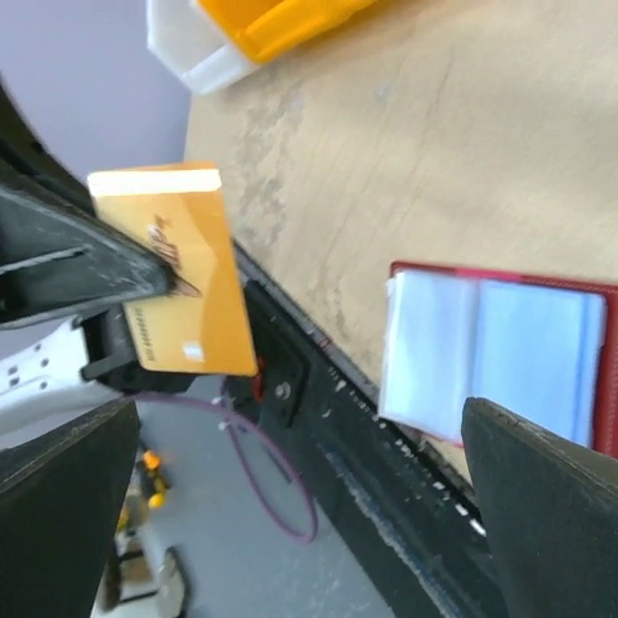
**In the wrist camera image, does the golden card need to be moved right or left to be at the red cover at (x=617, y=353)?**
right

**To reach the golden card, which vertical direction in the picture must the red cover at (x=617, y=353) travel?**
up

